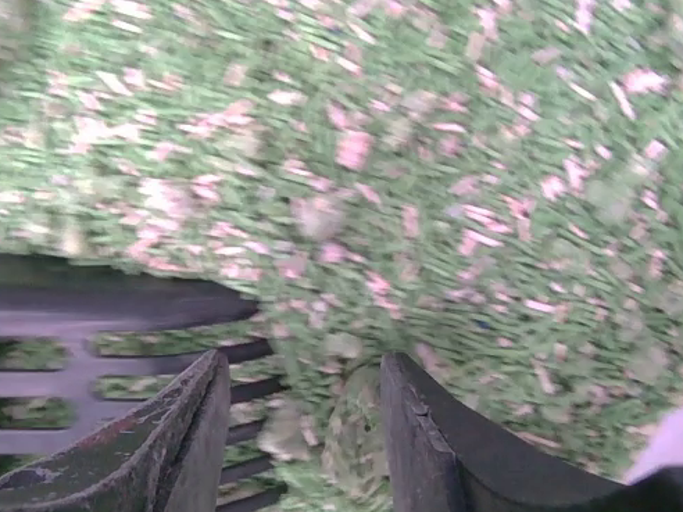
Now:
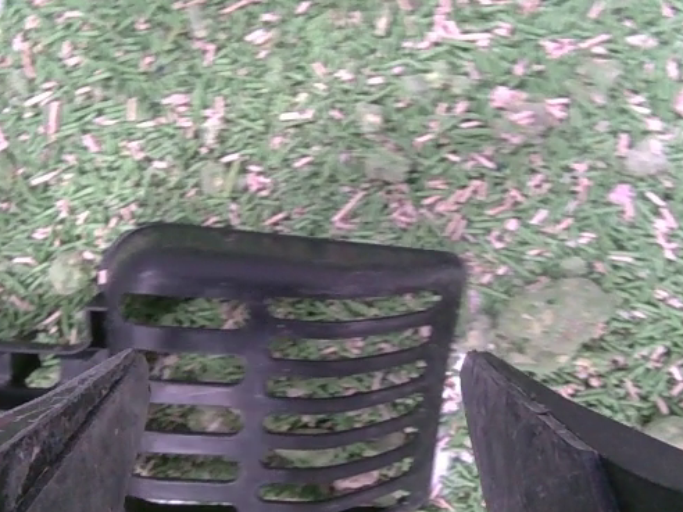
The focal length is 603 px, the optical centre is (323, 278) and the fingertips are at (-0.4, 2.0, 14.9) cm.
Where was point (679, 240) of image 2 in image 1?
[397, 300]
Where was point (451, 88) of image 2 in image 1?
[106, 188]
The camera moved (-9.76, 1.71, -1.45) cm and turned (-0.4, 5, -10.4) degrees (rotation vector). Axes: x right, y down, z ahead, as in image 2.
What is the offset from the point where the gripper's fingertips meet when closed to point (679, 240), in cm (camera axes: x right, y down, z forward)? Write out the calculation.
Same point in image 1: (397, 300)
Lens distortion: small
Without the rotation = (397, 300) rotated by (0.4, -5, 10.4) degrees = (340, 304)
Disparity in x = 340 - 679 = -339 px
Pixels from centre = 340 - 323 = 17 px
Depth = (focal length * move right - pixels from centre * move ahead) / disparity = (603 * (-9.76) - 17 * (-1.45)) / (-339) = (-5885.28 - (-24.65)) / (-339) = -5860.63 / (-339) = 17.3 cm
Right of the camera = (x - centre x) * depth / focal length = (679 - 323) * 17.3 / 603 = 10.2 cm
Down from the camera = (y - centre y) * depth / focal length = (240 - 278) * 17.3 / 603 = -1.1 cm
From the fingertips = (right, down, depth) - fingertips = (10.2, -1.1, 17.3) - (-0.4, 2.0, 14.9) = (10.6, -3.1, 2.4) cm
Would the fingertips close on that exact spot? no
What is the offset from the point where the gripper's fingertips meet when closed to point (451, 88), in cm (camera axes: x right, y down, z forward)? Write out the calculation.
Same point in image 1: (106, 188)
Lens distortion: small
Without the rotation = (106, 188) rotated by (0.4, -5, 10.4) degrees = (66, 137)
Disparity in x = 66 - 451 = -385 px
Pixels from centre = 66 - 323 = -257 px
Depth = (focal length * move right - pixels from centre * move ahead) / disparity = (603 * (-9.76) - (-257) * (-1.45)) / (-385) = (-5885.28 - 372.65) / (-385) = -6257.93 / (-385) = 16.3 cm
Right of the camera = (x - centre x) * depth / focal length = (451 - 323) * 16.3 / 603 = 3.5 cm
Down from the camera = (y - centre y) * depth / focal length = (88 - 278) * 16.3 / 603 = -5.1 cm
From the fingertips = (right, down, depth) - fingertips = (3.5, -5.1, 16.3) - (-0.4, 2.0, 14.9) = (3.9, -7.1, 1.4) cm
Would the fingertips close on that exact spot? no
